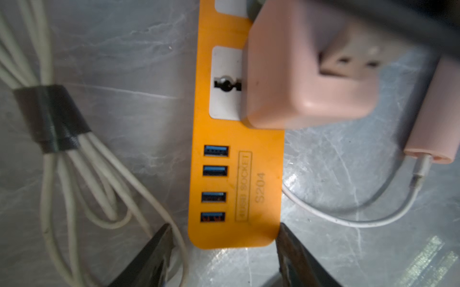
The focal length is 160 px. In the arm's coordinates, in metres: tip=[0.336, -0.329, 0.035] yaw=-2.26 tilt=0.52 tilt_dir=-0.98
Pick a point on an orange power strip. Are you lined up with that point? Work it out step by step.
Orange power strip: at (236, 189)
Going straight down, the gripper lands at: (225, 231)
Gap right in the picture ≈ 0.005 m
Gap up in the picture ≈ 0.026 m
Picture right, in the arm's axes = (cos(yaw), sin(yaw)) = (cos(-2.26), sin(-2.26)) = (-0.636, -0.772)
Picture up, in the arm's axes = (-sin(yaw), cos(yaw)) = (0.772, -0.636)
Move = gap right * picture right + gap up * picture up = 0.005 * (-0.636, -0.772) + 0.026 * (0.772, -0.636) = (0.017, -0.020) m
New position = tip + move = (0.336, -0.329) + (0.017, -0.020) = (0.353, -0.349) m
Distance to move = sqrt(0.017^2 + (-0.020)^2) = 0.026 m
Lined up (within 0.02 m)? 0.026 >= 0.02, so no
